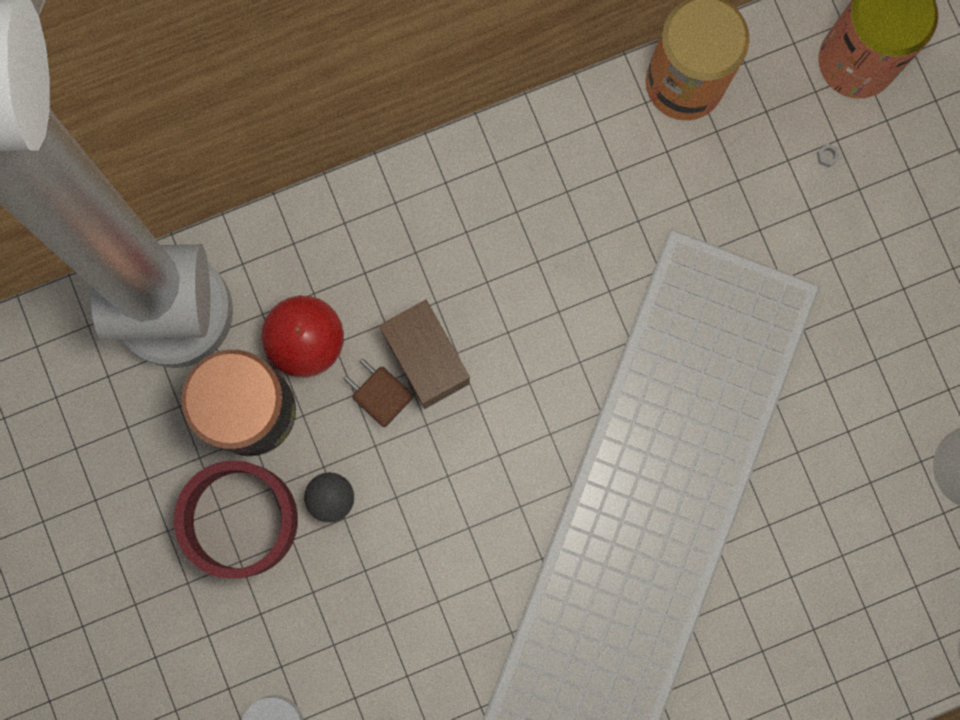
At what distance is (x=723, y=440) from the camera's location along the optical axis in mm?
1258

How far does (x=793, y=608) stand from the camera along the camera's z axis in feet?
4.133

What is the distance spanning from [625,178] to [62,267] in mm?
1121

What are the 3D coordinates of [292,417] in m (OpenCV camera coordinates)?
(-0.148, 0.046, 1.250)

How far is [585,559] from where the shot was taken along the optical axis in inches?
49.17

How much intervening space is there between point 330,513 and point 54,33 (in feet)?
4.068

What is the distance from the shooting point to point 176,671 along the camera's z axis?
1.250 m

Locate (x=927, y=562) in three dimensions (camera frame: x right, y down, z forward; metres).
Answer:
(0.359, 0.162, 1.265)

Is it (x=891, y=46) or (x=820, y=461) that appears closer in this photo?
(x=891, y=46)

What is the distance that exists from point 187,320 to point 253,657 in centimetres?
28.4

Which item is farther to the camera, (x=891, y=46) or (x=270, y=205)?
(x=270, y=205)

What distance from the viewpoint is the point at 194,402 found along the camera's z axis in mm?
1164

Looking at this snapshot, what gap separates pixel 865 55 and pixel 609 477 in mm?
382

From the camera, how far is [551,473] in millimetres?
1271

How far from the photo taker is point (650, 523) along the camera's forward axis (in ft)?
4.100

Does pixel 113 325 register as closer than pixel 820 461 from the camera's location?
Yes

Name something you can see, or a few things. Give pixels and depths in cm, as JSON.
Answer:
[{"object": "ball", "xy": [329, 497], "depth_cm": 122.7}, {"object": "block", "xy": [425, 354], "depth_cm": 122.4}]

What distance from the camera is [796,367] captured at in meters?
1.282
